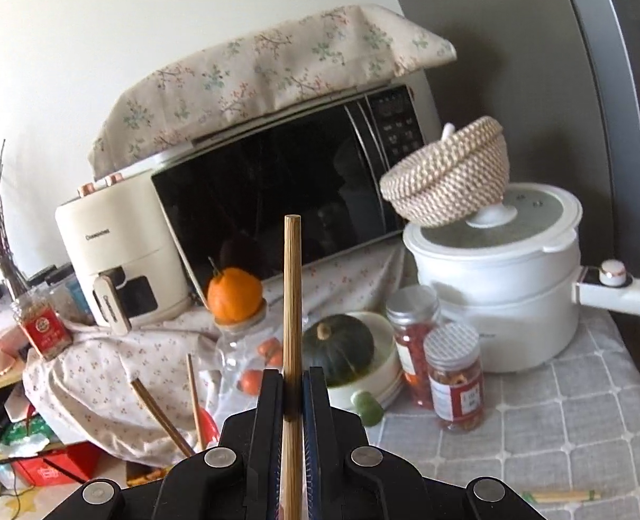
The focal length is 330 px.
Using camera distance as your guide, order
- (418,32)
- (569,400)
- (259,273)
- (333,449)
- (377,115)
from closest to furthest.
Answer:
1. (333,449)
2. (569,400)
3. (418,32)
4. (377,115)
5. (259,273)

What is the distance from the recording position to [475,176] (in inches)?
15.73

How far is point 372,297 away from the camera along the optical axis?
747mm

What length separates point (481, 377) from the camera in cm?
37.3

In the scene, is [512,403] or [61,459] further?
[61,459]

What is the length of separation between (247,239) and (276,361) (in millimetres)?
208

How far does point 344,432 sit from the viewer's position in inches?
3.56

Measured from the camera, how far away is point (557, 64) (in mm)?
445

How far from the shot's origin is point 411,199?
46.1 centimetres

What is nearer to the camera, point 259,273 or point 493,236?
point 493,236

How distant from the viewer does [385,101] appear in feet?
1.96

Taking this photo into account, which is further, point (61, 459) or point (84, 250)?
point (61, 459)

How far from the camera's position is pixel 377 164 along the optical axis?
0.63m

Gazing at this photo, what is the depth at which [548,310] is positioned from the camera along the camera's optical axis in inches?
15.39

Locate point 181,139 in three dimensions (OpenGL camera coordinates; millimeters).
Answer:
(-205, 182, -534)

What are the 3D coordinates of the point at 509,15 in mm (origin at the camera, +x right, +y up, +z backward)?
(318, 402, -490)

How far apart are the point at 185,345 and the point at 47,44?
2.858 feet

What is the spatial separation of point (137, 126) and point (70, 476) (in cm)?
96.7

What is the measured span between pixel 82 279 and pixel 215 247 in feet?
1.04

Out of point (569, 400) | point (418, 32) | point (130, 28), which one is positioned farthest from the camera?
point (130, 28)

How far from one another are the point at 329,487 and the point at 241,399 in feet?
1.78

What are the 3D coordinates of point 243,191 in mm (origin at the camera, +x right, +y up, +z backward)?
(-124, 111, -614)

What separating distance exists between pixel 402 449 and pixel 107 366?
1.913 ft
